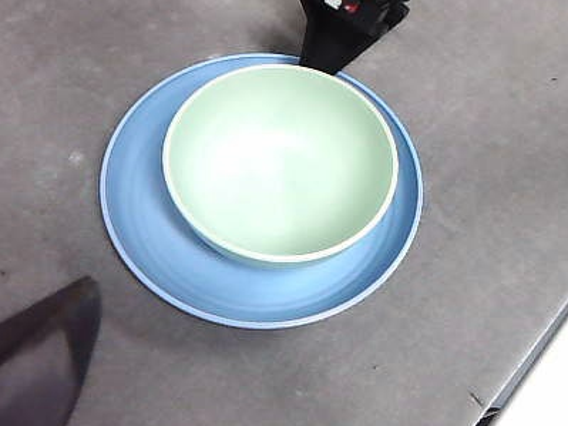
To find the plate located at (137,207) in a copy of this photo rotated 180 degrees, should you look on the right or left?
right
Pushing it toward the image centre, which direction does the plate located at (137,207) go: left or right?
right
